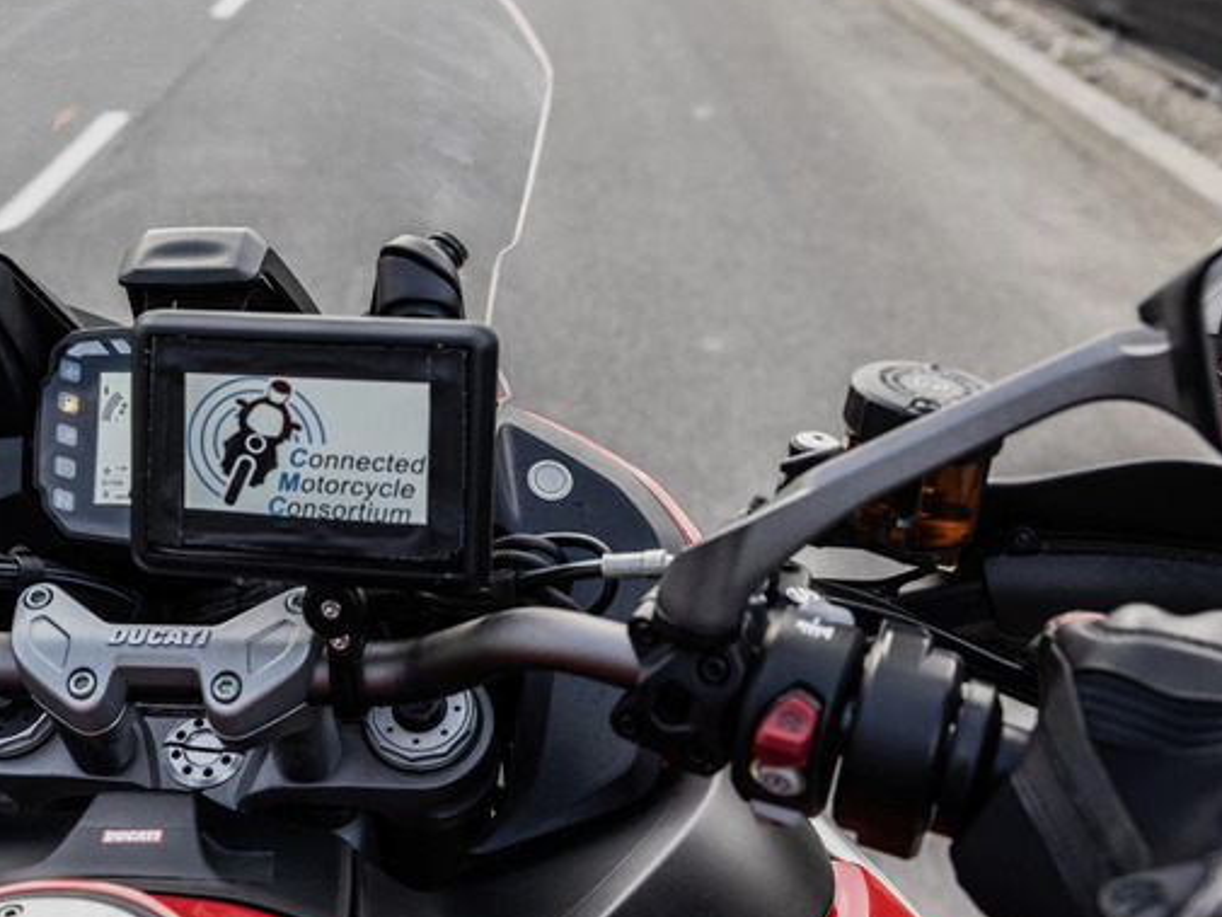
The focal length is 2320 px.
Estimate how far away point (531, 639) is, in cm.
112.7
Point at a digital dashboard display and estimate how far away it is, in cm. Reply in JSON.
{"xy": [88, 436], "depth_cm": 133.3}
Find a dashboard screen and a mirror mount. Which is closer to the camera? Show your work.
Dashboard screen: pixel (315, 448), depth ≈ 109.4 cm
Mirror mount: pixel (896, 463), depth ≈ 98.2 cm
Compare the depths: 98.2 < 109.4
Closer: mirror mount
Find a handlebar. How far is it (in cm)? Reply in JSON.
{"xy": [303, 668], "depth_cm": 114.3}
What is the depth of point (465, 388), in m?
1.068
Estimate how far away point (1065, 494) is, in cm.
122.2
